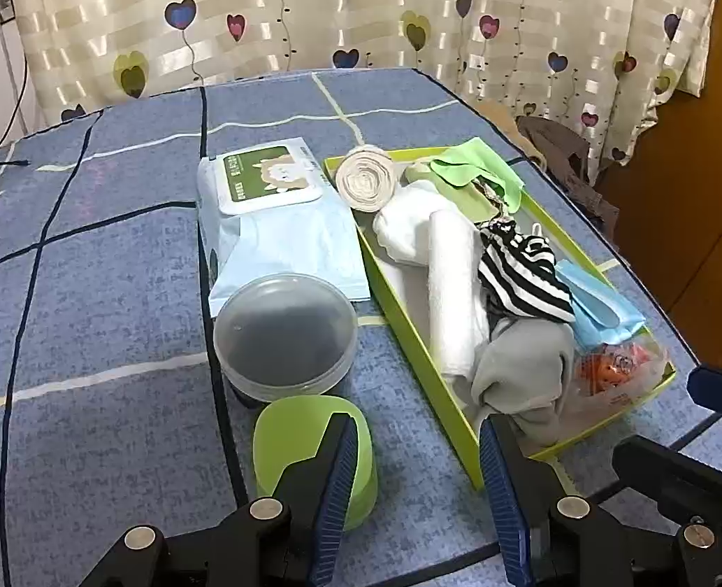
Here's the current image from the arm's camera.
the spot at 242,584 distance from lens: 0.06 metres
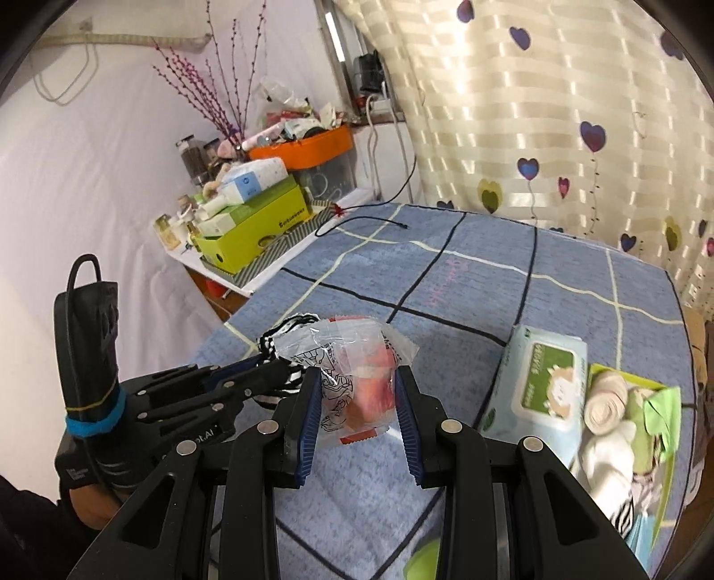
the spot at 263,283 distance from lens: 0.55 metres
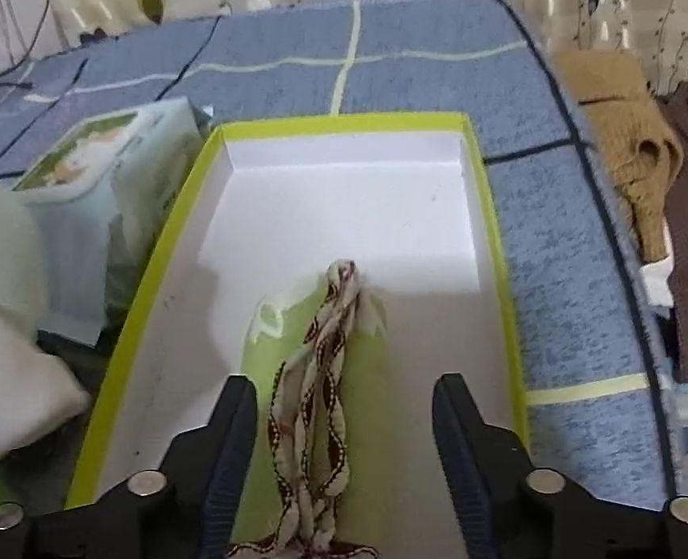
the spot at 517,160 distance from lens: 0.28 metres
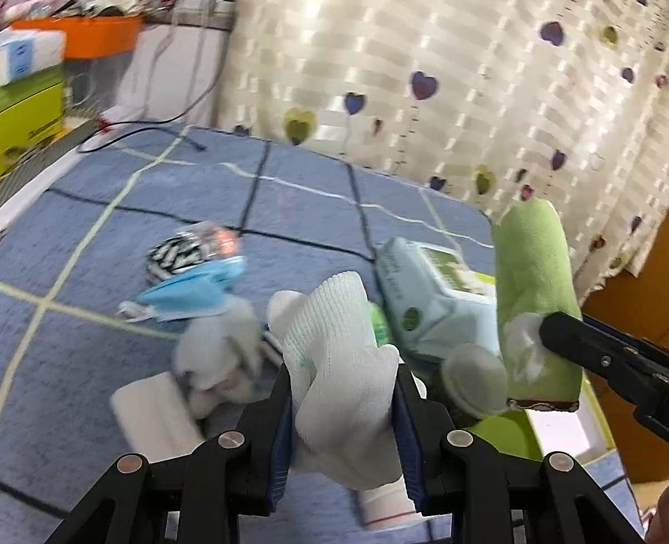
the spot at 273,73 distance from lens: 0.57 metres
